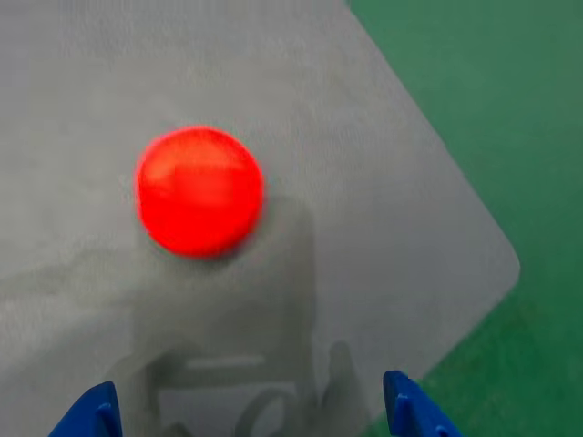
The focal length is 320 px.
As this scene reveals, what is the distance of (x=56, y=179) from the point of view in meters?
0.094

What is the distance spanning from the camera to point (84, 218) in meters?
0.096

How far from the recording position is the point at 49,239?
93 millimetres

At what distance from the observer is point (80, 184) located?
96 mm

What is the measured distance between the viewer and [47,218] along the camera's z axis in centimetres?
9.3

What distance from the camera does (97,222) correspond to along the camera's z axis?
9.7 centimetres

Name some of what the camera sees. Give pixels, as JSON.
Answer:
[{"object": "ball", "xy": [199, 190]}]
